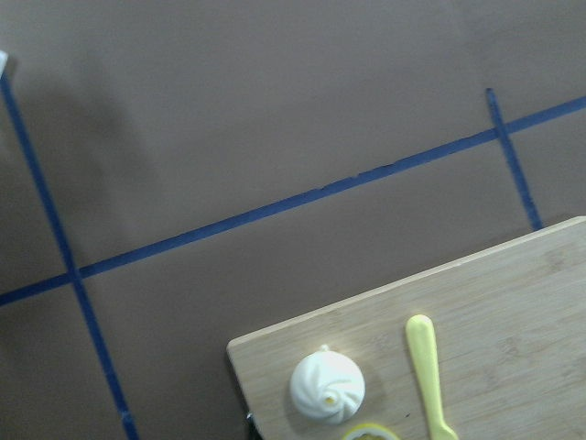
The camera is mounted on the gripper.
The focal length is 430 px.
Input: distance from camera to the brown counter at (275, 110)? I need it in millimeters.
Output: roughly 377 millimeters
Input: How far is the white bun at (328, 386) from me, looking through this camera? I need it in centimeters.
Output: roughly 34 centimeters
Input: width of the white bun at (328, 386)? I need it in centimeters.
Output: roughly 6 centimeters
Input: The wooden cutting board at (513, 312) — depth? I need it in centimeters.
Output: roughly 36 centimeters
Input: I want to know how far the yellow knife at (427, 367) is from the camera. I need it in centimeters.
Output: roughly 36 centimeters
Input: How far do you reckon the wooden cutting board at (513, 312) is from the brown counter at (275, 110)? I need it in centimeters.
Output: roughly 27 centimeters
